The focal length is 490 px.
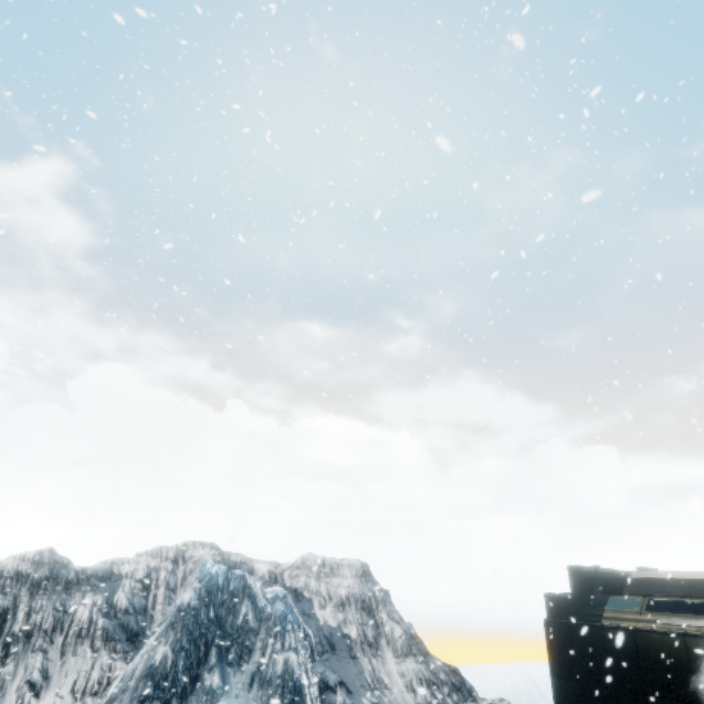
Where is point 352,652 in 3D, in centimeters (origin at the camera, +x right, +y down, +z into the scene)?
(-2, 1106, 1895)

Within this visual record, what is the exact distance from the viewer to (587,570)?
2256 centimetres

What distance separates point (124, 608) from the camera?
18.4m

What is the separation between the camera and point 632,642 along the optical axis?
17373 mm

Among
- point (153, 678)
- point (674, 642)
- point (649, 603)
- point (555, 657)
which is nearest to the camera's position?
point (153, 678)

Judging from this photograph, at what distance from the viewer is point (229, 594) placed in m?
18.5

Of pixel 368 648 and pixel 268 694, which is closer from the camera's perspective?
pixel 268 694

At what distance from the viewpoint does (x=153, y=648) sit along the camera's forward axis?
15.8 meters

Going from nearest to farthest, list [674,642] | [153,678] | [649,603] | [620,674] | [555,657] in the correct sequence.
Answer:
[153,678], [674,642], [620,674], [555,657], [649,603]

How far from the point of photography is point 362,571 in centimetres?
2233

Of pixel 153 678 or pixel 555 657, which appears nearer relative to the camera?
pixel 153 678

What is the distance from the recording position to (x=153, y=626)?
1870 cm

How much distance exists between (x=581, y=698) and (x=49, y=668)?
17.7m

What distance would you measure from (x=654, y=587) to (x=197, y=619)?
16.8 meters

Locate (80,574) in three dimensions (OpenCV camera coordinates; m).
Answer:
(-9.97, 8.16, 18.56)

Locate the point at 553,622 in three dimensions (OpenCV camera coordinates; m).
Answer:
(7.77, 10.44, 19.85)

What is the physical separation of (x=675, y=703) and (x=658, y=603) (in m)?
8.05

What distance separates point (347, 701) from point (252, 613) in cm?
422

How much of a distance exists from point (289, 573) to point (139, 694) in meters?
8.78

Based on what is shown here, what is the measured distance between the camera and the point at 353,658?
18800mm

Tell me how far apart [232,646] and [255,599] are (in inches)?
82.8

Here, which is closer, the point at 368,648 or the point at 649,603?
the point at 368,648

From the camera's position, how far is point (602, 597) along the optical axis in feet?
64.3
